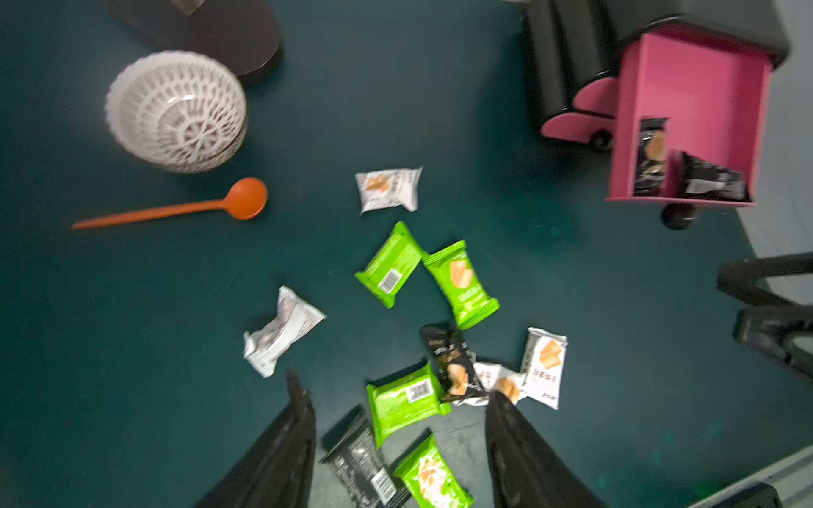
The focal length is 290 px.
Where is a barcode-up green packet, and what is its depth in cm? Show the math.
Position in the image: (396, 260)
Opposite edges: (372, 292), (414, 240)
Apparent size = √((414 - 372)² + (292 - 240)²) = 67 px
Physical size ≈ 7.4 cm
Distance = focal length × physical size / apparent size = 290 × 7.4 / 67 = 32.0 cm
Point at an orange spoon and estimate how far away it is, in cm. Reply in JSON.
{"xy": [247, 198], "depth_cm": 30.0}
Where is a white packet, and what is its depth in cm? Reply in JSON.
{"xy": [300, 316], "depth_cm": 27.7}
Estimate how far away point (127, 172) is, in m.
0.296
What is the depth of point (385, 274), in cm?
31.6
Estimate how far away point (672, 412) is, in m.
0.369
